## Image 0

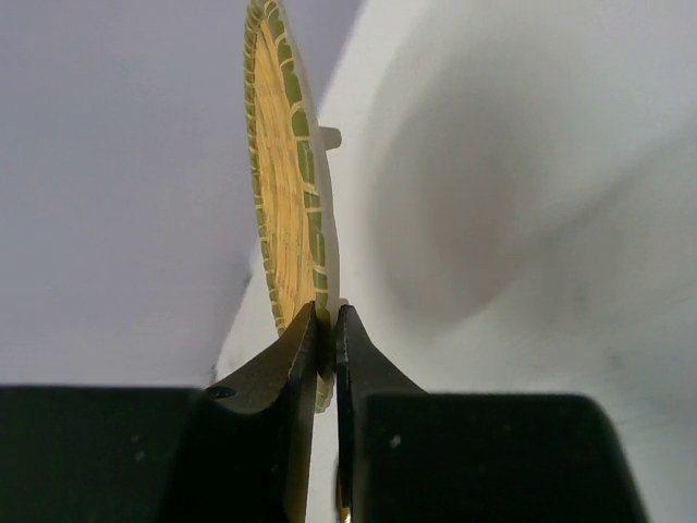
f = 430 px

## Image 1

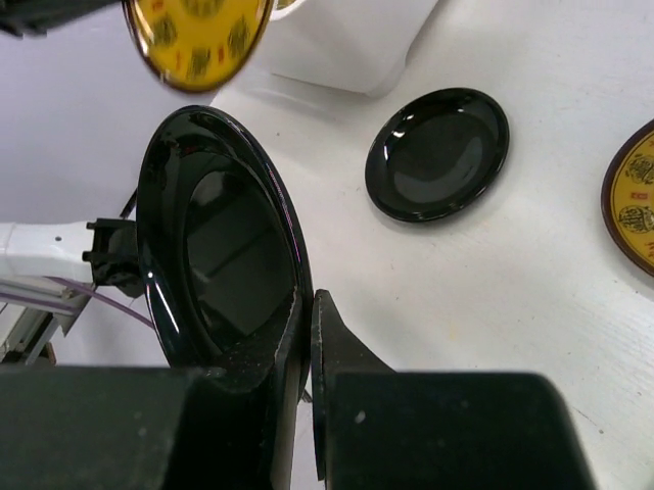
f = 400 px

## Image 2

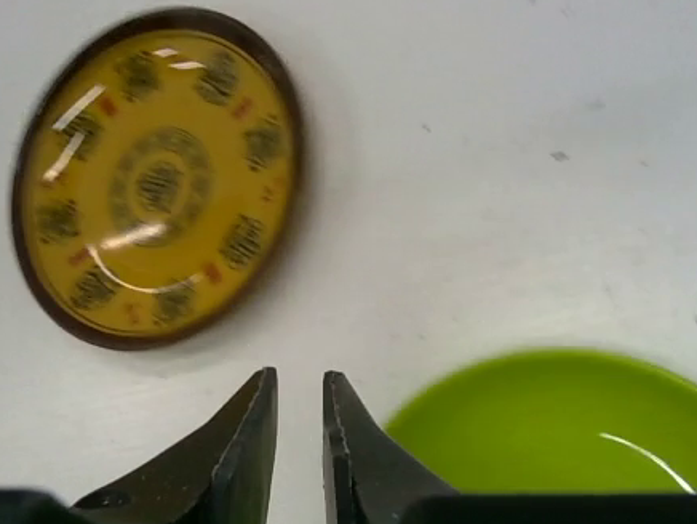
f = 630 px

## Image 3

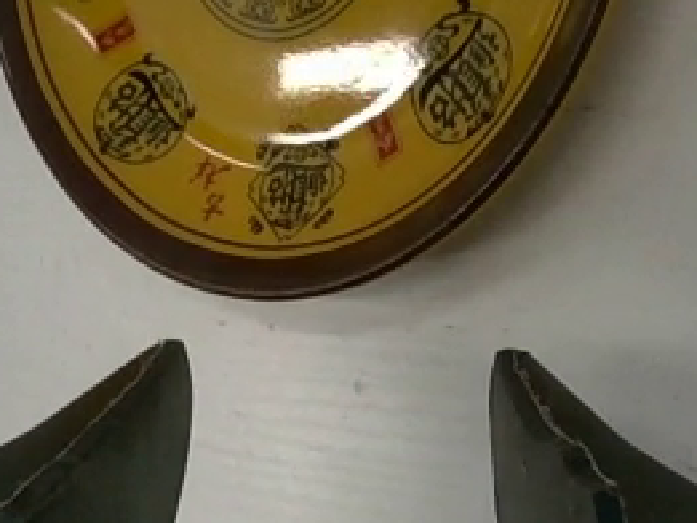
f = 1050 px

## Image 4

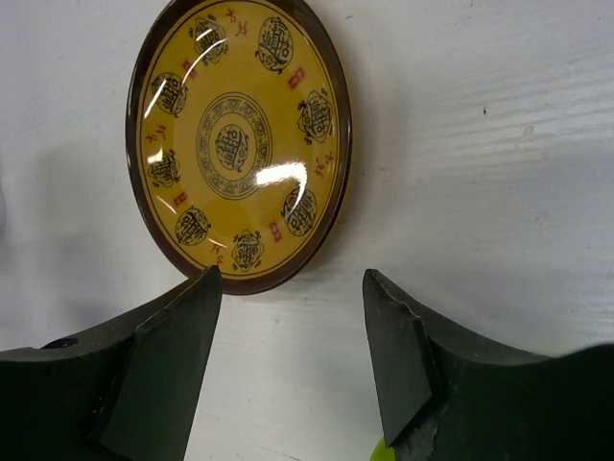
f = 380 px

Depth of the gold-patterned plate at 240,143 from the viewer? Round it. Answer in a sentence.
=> In camera coordinates, the gold-patterned plate at 240,143 has a depth of 0.19 m.
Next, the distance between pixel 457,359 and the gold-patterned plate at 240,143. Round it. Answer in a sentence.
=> The gold-patterned plate at 240,143 lies at a distance from pixel 457,359 of about 0.16 m.
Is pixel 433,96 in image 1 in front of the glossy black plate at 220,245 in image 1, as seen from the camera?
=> No.
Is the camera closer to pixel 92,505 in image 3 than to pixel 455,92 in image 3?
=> Yes.
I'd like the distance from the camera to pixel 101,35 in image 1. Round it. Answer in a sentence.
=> In camera coordinates, pixel 101,35 in image 1 has a depth of 0.65 m.
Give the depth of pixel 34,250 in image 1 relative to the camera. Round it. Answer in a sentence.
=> The distance between the lens and pixel 34,250 in image 1 is 0.47 m.
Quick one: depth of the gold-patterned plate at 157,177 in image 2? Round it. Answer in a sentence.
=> From where the picture was taken, the gold-patterned plate at 157,177 in image 2 is about 0.28 m away.
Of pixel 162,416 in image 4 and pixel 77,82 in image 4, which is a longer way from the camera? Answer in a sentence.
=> Between pixel 162,416 in image 4 and pixel 77,82 in image 4, the more distant from the lens is pixel 77,82 in image 4.
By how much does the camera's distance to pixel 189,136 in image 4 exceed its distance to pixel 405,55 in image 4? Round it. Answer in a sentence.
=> With pixel 405,55 in image 4 set to zero depth, pixel 189,136 in image 4 sits at 0.07 m.
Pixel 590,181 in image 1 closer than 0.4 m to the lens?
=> Yes.
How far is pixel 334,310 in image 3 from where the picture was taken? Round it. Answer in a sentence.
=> From where the picture was taken, pixel 334,310 in image 3 is about 0.20 m away.
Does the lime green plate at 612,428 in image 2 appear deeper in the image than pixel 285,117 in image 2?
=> No.
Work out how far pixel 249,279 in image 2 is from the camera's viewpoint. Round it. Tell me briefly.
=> Pixel 249,279 in image 2 is at a depth of 0.25 m.
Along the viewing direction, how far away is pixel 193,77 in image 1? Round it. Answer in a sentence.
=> The camera's distance to pixel 193,77 in image 1 comes out to 0.25 m.
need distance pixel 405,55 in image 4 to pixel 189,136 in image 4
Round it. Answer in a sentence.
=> Between pixel 405,55 in image 4 and pixel 189,136 in image 4, the distance is 0.13 m.
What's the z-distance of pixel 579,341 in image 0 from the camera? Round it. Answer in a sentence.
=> Measured from the camera, pixel 579,341 in image 0 is 0.17 m away.
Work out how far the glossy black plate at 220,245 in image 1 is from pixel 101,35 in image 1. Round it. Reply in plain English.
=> Straight-line distance, the glossy black plate at 220,245 in image 1 to pixel 101,35 in image 1: 0.65 m.
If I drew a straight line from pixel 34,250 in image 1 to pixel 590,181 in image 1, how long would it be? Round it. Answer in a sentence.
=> The segment joining pixel 34,250 in image 1 and pixel 590,181 in image 1 has a length of 0.58 m.
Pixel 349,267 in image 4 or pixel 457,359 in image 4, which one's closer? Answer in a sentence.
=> Comparing how far pixel 457,359 in image 4 and pixel 349,267 in image 4 are from the camera, the nearer is pixel 457,359 in image 4.
